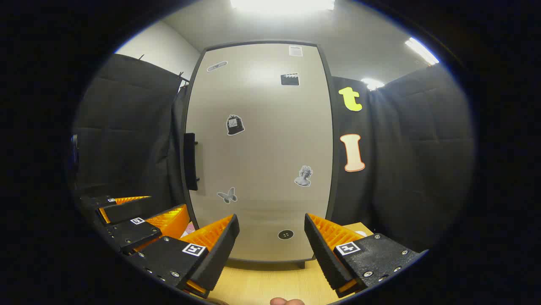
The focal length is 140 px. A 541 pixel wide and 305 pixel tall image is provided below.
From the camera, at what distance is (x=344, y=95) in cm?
102.4

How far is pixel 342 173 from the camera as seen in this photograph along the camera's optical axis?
2.992ft

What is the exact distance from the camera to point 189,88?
281 millimetres

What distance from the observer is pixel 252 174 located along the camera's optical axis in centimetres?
29.0

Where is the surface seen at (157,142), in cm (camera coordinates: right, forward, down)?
(-82.5, 71.8, -11.1)

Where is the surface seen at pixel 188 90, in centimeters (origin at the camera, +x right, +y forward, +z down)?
(-22.9, 28.1, -20.2)

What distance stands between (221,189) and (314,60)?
1.488 ft

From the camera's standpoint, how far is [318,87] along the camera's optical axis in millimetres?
274

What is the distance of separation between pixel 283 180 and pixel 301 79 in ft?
0.896

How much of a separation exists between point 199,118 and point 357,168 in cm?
104.0

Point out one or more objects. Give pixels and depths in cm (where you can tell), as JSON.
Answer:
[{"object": "pale wooden table", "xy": [270, 284]}, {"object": "clapperboard", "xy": [290, 79], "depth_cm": 27.5}, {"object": "bust", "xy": [304, 176], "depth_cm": 28.8}]

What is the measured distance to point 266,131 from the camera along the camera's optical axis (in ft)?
0.928

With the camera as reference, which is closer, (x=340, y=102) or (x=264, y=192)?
(x=264, y=192)

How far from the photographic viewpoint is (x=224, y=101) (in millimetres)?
282

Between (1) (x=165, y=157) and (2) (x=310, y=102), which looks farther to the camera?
(1) (x=165, y=157)

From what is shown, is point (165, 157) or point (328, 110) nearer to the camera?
point (328, 110)

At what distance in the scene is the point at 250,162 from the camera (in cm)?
28.8

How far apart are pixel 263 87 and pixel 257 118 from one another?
9.0 cm
